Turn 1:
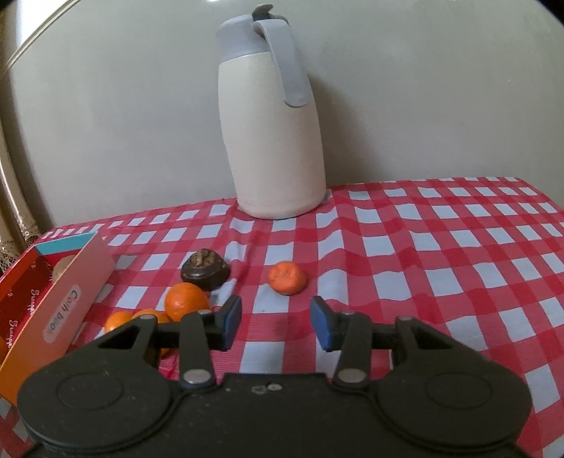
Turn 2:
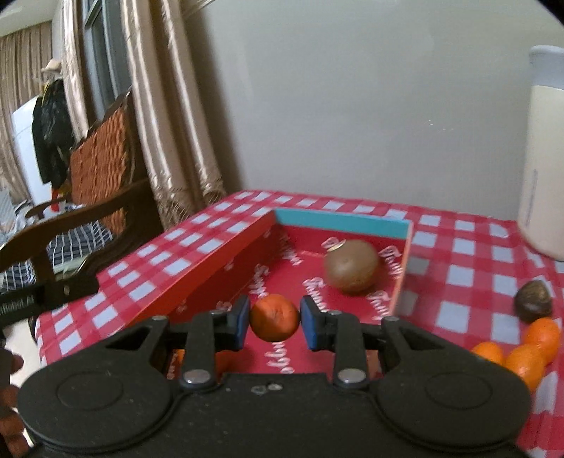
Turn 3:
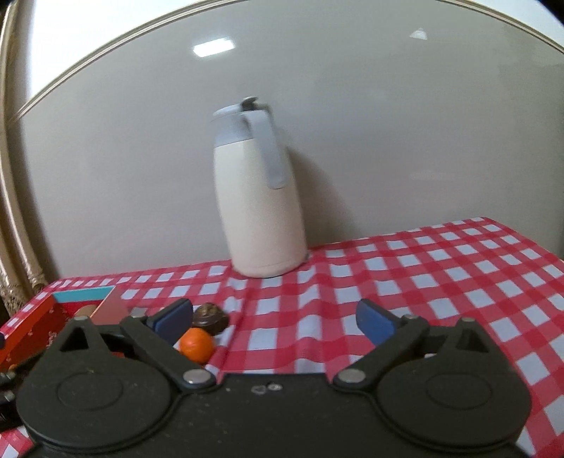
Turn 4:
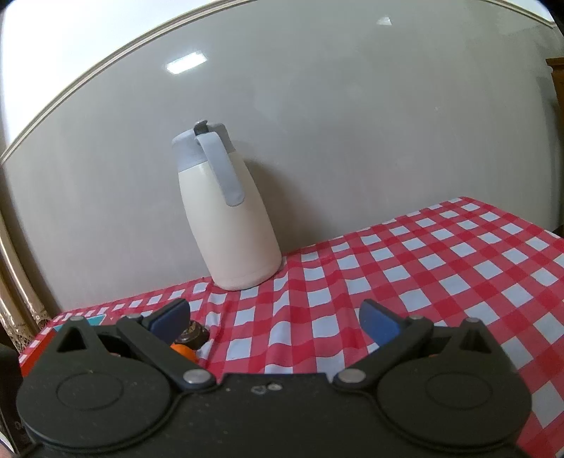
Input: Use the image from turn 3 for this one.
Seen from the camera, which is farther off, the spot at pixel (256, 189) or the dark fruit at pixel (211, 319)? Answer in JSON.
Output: {"estimate": "spot at pixel (256, 189)"}
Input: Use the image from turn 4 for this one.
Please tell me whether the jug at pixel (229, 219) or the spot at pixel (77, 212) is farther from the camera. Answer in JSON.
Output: {"estimate": "spot at pixel (77, 212)"}
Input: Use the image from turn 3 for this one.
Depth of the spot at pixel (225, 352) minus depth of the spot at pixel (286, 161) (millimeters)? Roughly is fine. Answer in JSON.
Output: {"estimate_mm": -116}
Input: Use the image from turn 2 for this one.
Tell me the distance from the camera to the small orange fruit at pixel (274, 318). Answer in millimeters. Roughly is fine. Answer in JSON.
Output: {"estimate_mm": 118}
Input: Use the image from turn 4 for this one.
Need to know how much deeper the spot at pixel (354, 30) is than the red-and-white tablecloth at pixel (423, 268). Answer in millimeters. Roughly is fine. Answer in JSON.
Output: {"estimate_mm": 76}
